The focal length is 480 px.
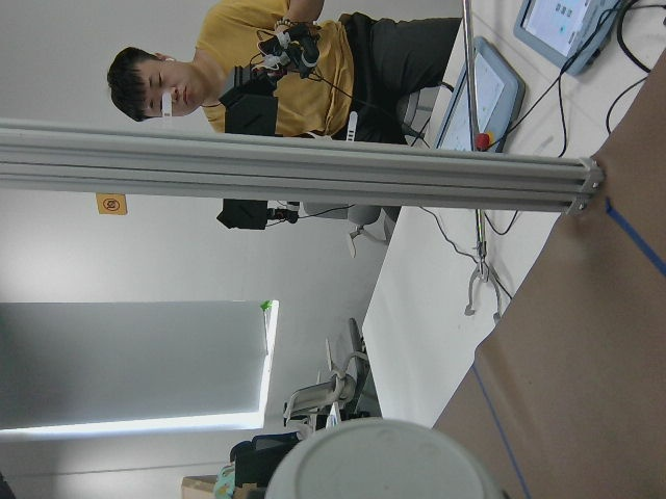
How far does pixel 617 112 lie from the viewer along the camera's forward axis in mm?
685

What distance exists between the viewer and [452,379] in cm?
116.1

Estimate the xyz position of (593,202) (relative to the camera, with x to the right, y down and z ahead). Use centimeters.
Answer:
(31.7, -5.6, 58.8)

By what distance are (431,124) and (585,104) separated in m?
0.545

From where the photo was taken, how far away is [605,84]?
2.338 ft

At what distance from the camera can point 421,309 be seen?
1.338 metres

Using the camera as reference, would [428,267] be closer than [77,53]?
Yes

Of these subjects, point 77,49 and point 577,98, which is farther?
point 77,49

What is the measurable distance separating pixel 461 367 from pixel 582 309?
0.547 meters

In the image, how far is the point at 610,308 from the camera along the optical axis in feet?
1.851

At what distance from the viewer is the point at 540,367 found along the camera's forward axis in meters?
0.685

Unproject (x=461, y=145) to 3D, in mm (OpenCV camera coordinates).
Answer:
(285, -231, 1080)

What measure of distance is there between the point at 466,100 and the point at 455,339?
0.551 m

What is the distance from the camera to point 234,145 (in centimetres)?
47.4

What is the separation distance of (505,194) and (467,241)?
1.807 feet

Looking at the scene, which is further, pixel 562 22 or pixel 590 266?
pixel 562 22

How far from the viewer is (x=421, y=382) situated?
1.327 m
